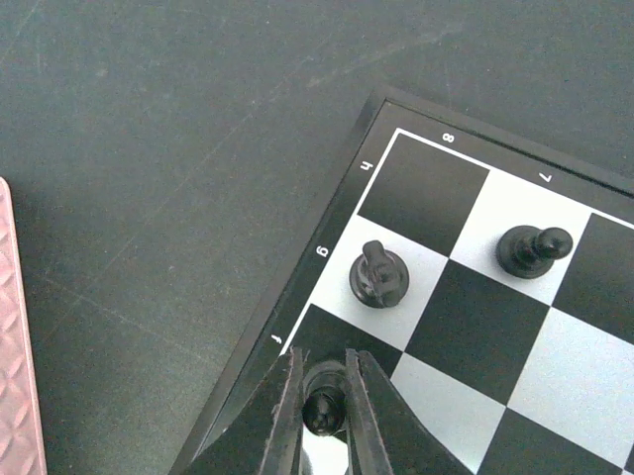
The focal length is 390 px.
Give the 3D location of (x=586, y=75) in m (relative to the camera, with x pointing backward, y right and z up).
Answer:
(-0.139, 0.099, 0.059)

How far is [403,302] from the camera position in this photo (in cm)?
11.8

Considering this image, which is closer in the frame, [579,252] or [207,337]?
[579,252]

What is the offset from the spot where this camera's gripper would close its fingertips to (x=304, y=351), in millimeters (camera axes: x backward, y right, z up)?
(-24, -5, -2)

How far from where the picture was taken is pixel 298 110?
0.503ft

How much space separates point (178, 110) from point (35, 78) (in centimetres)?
7.6

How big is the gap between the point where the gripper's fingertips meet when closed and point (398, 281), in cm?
2.9

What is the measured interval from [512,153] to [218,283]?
4.33 inches

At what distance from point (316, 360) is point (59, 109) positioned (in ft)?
0.516

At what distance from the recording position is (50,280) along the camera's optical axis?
15.5cm

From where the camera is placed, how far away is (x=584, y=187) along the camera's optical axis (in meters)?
0.117

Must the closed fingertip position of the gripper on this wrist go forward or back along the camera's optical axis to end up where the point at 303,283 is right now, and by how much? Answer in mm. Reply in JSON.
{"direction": "forward", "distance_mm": 28}

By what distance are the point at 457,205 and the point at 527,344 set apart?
4.5cm

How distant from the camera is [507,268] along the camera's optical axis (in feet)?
0.370

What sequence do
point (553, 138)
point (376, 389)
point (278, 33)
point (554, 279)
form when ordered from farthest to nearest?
point (278, 33), point (553, 138), point (554, 279), point (376, 389)

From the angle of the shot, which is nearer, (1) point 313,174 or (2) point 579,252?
(2) point 579,252

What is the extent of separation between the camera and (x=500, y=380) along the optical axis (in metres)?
0.110

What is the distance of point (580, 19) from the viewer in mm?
143

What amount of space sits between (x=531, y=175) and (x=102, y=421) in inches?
6.71

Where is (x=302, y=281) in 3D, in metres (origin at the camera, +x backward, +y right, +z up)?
(-0.124, -0.003, -0.014)

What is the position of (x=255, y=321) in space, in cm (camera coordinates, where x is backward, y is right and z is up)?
(-12.4, -1.9, -2.6)

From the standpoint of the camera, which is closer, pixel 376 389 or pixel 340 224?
pixel 376 389

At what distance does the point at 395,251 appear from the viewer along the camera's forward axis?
12.1 cm

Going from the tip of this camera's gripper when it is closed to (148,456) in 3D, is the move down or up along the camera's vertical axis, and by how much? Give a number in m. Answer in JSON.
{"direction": "down", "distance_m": 0.044}

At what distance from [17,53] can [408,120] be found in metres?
0.185

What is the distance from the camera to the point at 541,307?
112 millimetres

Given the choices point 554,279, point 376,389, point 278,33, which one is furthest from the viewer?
point 278,33
